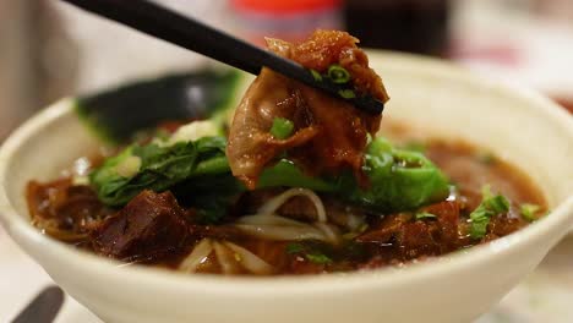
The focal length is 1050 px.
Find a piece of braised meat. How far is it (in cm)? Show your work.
Pixel: (306, 110)
Opposite edges: (233, 173), (367, 60)
Span in the image = √((367 − 233)² + (173 − 60)²) = 175 px
Physical span ≈ 5.4 cm
Depth = focal length × physical span ÷ span in the image = 1050 × 5.4 ÷ 175 = 32.4 cm
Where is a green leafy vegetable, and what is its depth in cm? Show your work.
Pixel: (219, 184)
Opposite edges: (92, 174), (447, 184)
Span in the image = √((447 − 92)² + (184 − 174)²) = 355 px
Physical span ≈ 11.8 cm
Depth = focal length × physical span ÷ span in the image = 1050 × 11.8 ÷ 355 = 34.9 cm
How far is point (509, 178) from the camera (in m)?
0.40
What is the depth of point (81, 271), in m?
0.29
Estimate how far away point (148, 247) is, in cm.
33.3
